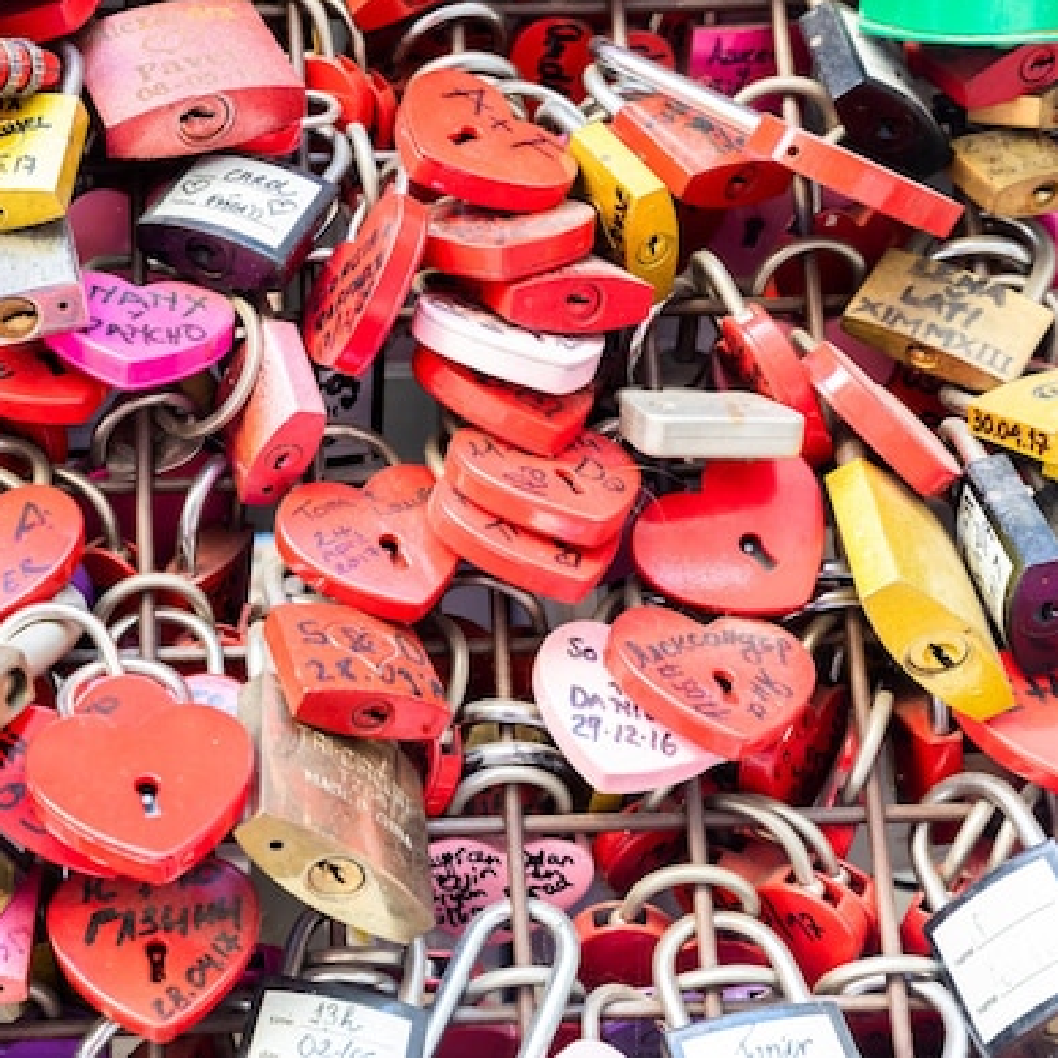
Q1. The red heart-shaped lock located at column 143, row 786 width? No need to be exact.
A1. 37 millimetres

